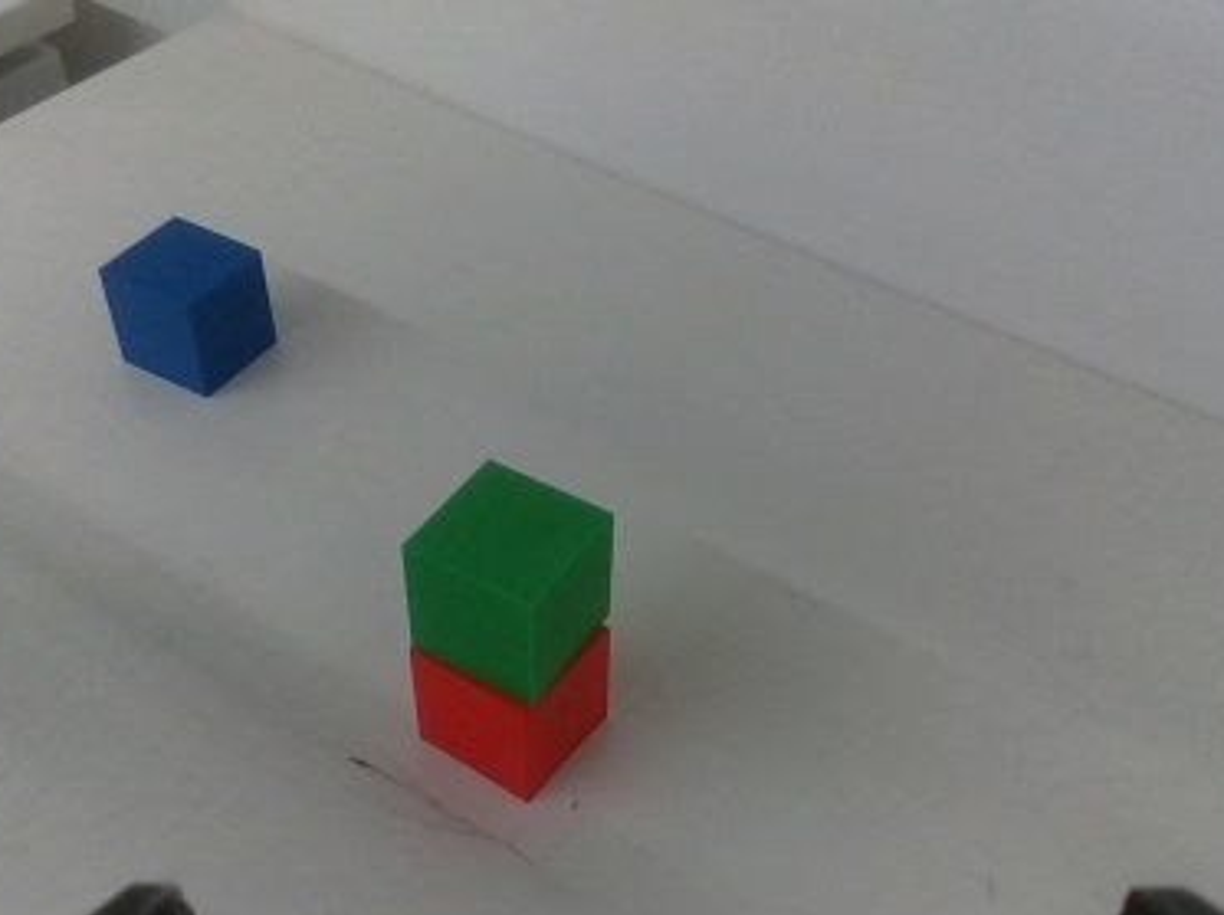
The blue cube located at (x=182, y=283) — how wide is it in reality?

~8.1 centimetres

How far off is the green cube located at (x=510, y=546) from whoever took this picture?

~47.0 centimetres

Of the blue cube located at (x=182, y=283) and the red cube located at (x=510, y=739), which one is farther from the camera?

the blue cube

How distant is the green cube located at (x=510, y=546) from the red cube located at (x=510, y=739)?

~7.7 centimetres

